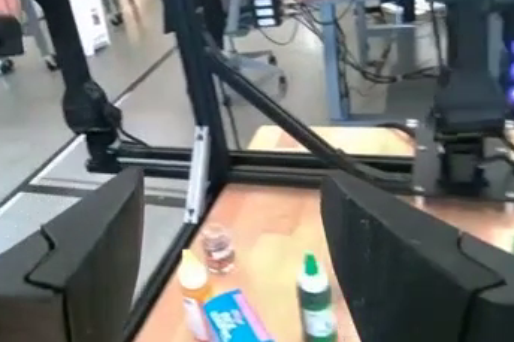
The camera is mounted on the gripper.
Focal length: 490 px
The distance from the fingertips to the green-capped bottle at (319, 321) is 44 centimetres.
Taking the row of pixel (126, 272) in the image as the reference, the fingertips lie above it.
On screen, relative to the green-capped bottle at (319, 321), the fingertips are higher.
